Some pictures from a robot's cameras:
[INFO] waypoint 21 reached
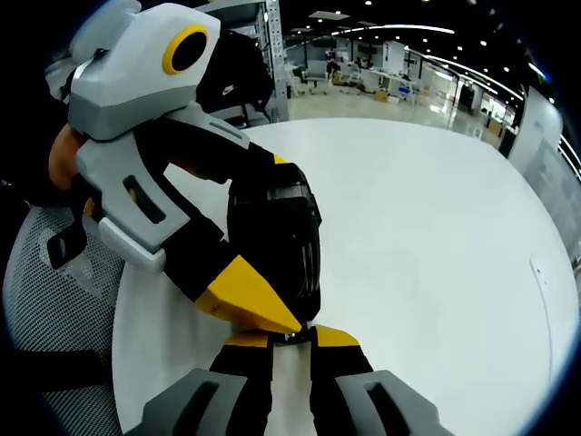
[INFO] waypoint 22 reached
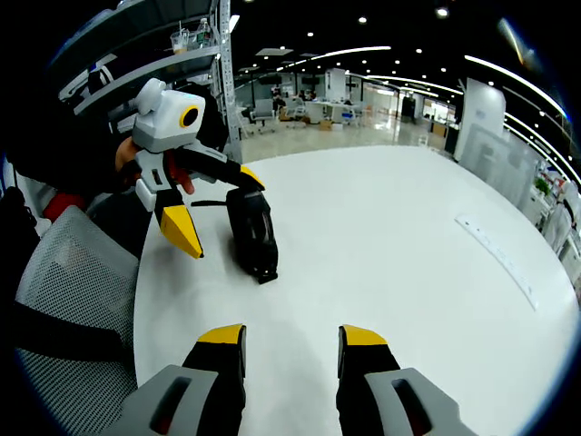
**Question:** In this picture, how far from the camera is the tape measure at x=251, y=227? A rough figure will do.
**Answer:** Around 8 in

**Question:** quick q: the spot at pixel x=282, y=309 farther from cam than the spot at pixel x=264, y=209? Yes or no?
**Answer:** No

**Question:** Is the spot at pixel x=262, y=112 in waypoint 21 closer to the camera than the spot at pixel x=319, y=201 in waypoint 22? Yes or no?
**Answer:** No

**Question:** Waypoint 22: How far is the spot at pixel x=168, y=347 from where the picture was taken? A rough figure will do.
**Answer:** Around 6 in

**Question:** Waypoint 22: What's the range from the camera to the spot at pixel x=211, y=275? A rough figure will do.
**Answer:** Around 9 in

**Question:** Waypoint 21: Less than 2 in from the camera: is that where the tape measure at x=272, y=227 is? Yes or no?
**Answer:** No

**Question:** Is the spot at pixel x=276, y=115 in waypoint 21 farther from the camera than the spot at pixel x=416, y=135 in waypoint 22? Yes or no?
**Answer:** No

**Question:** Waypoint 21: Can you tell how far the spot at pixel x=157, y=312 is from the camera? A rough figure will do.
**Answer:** Around 5 in

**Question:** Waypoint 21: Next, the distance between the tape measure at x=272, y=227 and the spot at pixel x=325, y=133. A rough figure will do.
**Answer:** Around 12 in

